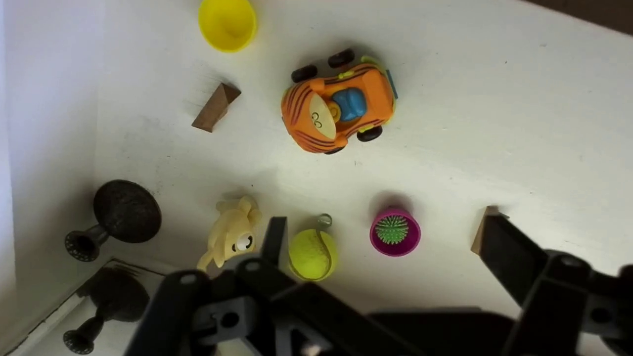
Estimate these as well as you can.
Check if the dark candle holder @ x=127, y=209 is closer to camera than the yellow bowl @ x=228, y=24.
no
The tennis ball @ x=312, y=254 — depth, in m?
I'd say 0.425 m.
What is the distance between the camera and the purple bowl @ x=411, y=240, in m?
Its depth is about 0.438 m.
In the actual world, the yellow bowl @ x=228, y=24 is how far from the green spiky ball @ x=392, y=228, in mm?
Close to 298 mm.
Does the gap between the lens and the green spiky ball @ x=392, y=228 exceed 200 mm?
yes
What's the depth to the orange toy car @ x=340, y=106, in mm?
I'd say 361 mm.
